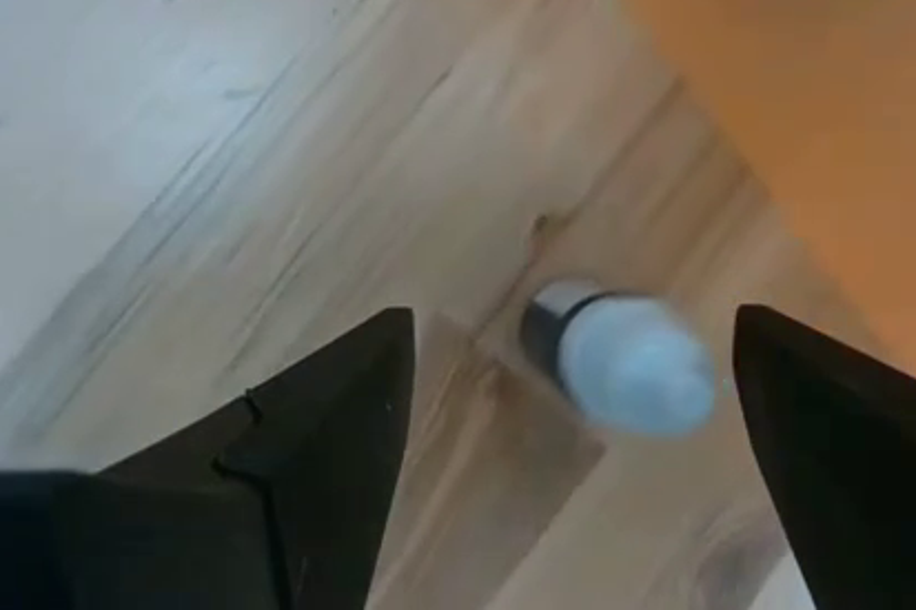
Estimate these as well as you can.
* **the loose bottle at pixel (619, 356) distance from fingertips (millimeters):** 15
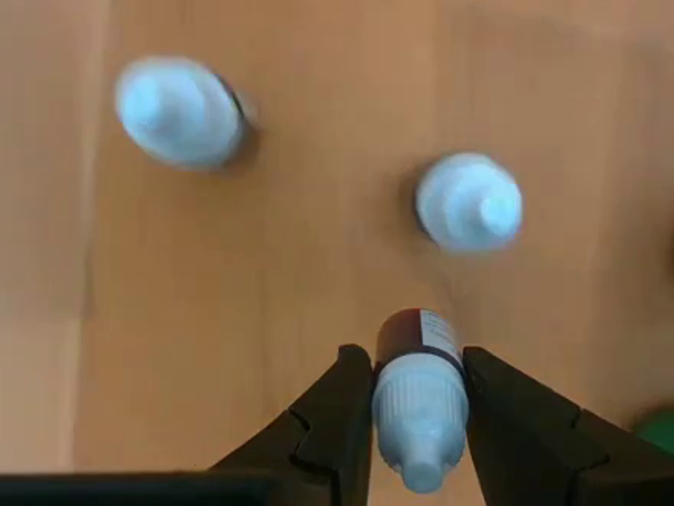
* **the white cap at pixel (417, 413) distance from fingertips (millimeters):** 23
